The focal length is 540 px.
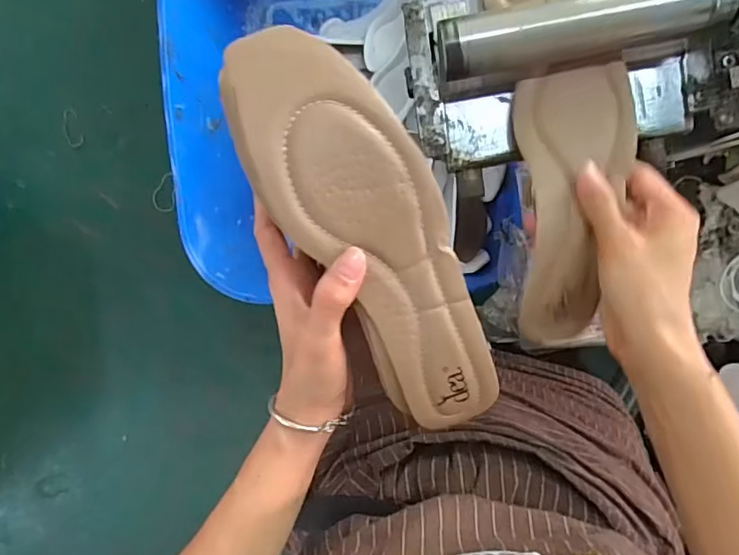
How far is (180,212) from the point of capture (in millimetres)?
766

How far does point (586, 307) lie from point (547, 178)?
0.093 meters

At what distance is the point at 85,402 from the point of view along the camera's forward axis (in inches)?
53.83

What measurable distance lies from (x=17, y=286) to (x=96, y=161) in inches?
14.97

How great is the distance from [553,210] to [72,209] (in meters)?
1.290

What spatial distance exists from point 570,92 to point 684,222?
0.368ft

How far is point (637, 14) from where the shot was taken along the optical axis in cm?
33.2

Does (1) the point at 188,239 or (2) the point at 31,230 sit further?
(2) the point at 31,230

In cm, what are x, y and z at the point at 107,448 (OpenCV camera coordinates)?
(-67.2, 43.8, 137.5)

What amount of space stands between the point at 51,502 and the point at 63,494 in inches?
1.65

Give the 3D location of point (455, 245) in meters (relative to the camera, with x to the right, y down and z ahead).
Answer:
(0.122, -0.045, 0.761)

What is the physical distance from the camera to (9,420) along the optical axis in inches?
55.70

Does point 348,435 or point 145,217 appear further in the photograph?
point 145,217

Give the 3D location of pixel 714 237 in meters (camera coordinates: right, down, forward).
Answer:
(0.361, -0.042, 0.559)

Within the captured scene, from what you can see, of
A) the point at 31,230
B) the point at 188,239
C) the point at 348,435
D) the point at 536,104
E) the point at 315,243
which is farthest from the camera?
the point at 31,230

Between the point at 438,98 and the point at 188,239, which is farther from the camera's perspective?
the point at 188,239

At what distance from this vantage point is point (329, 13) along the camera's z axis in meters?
0.889

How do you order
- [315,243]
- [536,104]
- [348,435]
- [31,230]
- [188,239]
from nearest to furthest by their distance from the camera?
[315,243] → [536,104] → [348,435] → [188,239] → [31,230]

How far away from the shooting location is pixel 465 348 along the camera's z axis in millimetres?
296

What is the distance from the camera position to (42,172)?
1.336 m

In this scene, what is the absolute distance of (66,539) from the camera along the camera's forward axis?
1.432 meters

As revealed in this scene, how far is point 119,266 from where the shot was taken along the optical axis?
130.8 cm

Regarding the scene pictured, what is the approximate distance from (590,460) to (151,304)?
1.158m
